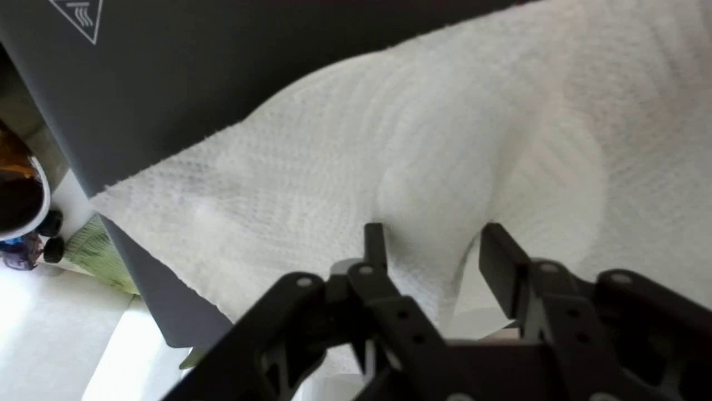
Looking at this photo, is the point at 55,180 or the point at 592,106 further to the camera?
the point at 55,180

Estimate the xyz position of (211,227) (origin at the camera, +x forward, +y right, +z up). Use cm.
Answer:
(16.9, -6.1, -1.0)

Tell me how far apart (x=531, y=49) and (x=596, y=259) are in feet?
0.313

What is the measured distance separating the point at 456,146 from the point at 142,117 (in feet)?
0.382

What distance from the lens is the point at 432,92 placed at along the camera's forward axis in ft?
0.448

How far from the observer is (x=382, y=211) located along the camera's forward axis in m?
0.157

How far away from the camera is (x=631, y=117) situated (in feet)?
0.461

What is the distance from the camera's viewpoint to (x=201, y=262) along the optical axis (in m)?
0.179

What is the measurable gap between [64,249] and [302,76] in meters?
0.454

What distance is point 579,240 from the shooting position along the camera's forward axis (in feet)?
0.550

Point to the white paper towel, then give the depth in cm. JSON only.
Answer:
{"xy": [301, 155], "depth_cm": 15.1}

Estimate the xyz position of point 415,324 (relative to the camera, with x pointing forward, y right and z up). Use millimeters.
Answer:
(93, 13, -28)

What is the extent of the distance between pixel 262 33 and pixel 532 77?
91mm

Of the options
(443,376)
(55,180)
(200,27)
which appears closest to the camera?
(443,376)

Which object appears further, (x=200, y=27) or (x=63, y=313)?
(x=63, y=313)

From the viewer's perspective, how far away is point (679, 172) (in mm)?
150

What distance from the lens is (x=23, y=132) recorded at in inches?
12.28

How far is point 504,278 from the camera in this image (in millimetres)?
142
